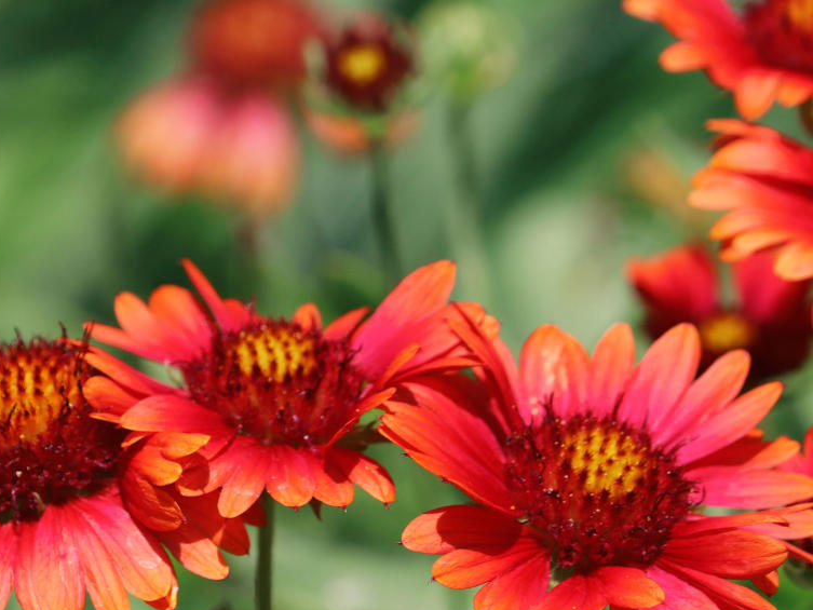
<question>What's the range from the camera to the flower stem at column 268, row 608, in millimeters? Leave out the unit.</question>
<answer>303</answer>
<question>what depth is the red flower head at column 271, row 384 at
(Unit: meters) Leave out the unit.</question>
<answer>0.309</answer>
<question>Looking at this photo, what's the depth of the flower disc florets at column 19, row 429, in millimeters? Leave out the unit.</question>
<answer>304</answer>
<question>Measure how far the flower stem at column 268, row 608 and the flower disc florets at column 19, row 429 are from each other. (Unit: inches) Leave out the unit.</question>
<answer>1.8</answer>
